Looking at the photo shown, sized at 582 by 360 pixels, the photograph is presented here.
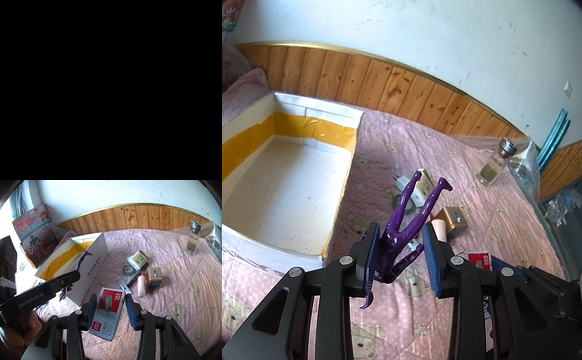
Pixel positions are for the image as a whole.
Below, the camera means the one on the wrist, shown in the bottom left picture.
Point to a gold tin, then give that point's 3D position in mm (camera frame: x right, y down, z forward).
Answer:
(154,279), at (124, 17, 222)

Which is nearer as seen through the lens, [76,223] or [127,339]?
[127,339]

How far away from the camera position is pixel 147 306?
0.215 m

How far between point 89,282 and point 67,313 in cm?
14.2

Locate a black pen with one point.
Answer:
(136, 277)

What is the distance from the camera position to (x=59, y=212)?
62.3 cm

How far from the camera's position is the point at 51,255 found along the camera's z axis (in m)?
0.340

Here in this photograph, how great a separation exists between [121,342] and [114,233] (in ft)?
2.273

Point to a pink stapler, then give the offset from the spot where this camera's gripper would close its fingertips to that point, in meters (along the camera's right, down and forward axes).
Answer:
(141, 288), offset (0.086, 0.004, 0.101)

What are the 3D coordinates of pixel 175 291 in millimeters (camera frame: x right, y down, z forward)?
(212, 58, 215)

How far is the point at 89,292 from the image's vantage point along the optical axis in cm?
29.6

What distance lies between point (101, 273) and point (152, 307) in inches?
9.14

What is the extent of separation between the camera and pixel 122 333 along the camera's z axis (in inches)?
7.12

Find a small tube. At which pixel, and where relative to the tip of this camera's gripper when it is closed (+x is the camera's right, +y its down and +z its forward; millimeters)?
[124, 286], offset (42, 5, 142)

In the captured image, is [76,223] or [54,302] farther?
[76,223]

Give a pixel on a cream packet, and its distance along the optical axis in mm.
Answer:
(139, 259), 301 mm

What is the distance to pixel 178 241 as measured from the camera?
0.400 meters

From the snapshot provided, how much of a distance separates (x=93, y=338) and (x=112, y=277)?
221mm

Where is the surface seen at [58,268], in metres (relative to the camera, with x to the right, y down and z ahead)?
(-0.276, -0.027, 0.392)

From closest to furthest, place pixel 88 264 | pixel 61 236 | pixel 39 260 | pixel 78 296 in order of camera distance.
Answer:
pixel 78 296 < pixel 88 264 < pixel 39 260 < pixel 61 236

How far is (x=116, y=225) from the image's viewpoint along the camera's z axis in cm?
63.7

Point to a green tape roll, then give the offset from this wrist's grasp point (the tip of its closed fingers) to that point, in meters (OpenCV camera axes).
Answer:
[128, 269], offset (0.067, -0.054, 0.197)

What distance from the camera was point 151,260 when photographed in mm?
336
